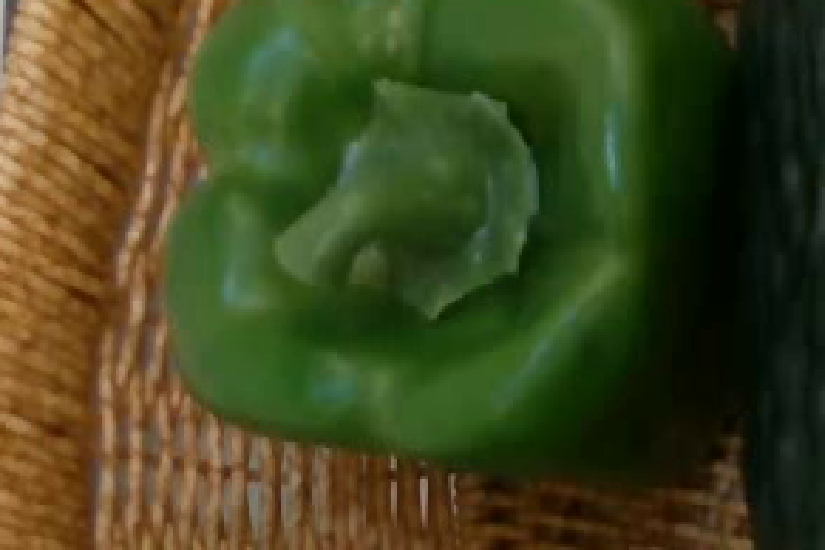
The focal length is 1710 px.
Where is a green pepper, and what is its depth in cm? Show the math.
Pixel: (446, 242)
Edges: (197, 191), (716, 211)
Apparent size = sqrt((716 - 197)^2 + (211 - 191)^2) = 519 px
Actual size ≈ 6.4 cm
Distance = focal length * actual size / apparent size = 1710 * 6.4 / 519 = 21.1 cm
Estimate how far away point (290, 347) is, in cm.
20.3
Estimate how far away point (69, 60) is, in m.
0.248
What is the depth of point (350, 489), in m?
0.279
